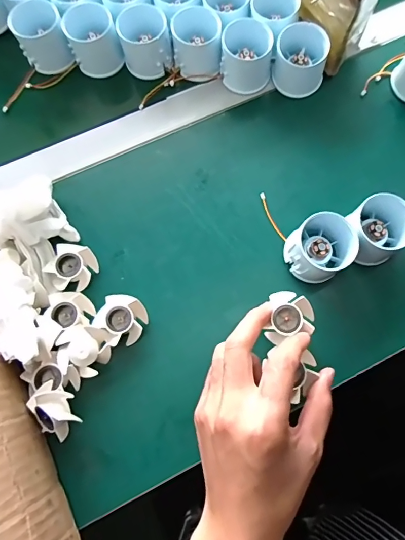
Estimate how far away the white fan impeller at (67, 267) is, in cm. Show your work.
Edges: (42, 269), (99, 269)
True span ≈ 5.2 cm
Span in the image = 99 − 42 = 57 px
Focal length ≈ 400 px
Depth = focal length × true span ÷ span in the image = 400 × 5.2 ÷ 57 = 36.5 cm
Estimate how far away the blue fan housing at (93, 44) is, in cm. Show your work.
Edges: (80, 3), (104, 78)
True span ≈ 8.6 cm
Span in the image = √((104 − 80)² + (78 − 3)²) = 79 px
Depth = focal length × true span ÷ span in the image = 400 × 8.6 ÷ 79 = 43.5 cm
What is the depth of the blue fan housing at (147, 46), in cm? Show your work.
Edges: (135, 4), (156, 79)
True span ≈ 8.4 cm
Span in the image = √((156 − 135)² + (79 − 4)²) = 78 px
Depth = focal length × true span ÷ span in the image = 400 × 8.4 ÷ 78 = 43.1 cm
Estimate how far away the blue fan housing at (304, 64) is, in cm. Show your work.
Edges: (301, 21), (301, 98)
True span ≈ 8.2 cm
Span in the image = 98 − 21 = 77 px
Depth = focal length × true span ÷ span in the image = 400 × 8.2 ÷ 77 = 42.6 cm
